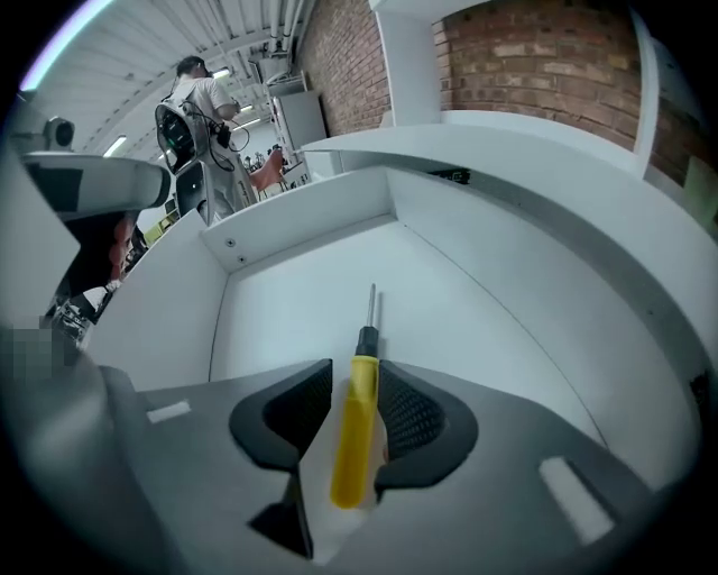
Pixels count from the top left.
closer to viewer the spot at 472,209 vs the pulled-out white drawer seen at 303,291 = The spot at 472,209
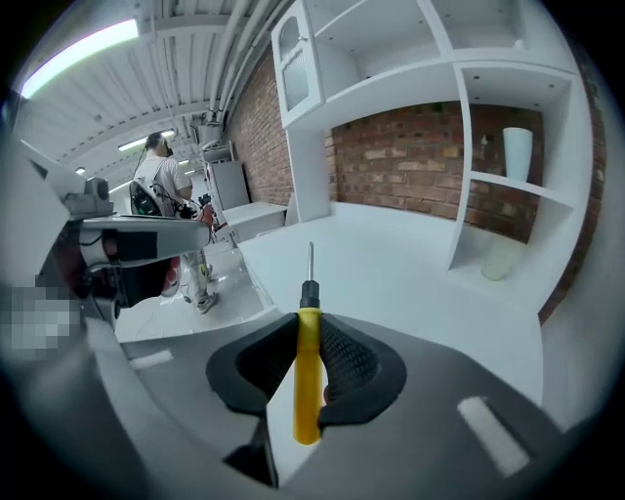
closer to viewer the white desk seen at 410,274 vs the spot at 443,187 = The white desk seen at 410,274
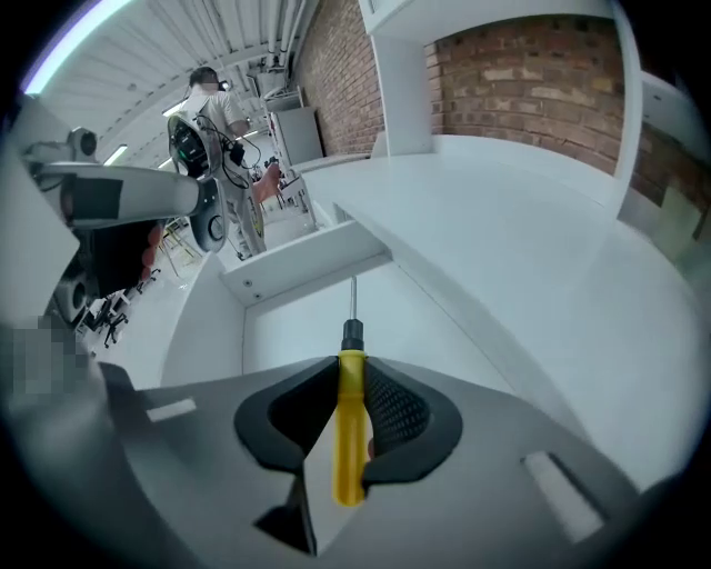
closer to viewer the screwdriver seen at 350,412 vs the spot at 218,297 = The screwdriver seen at 350,412
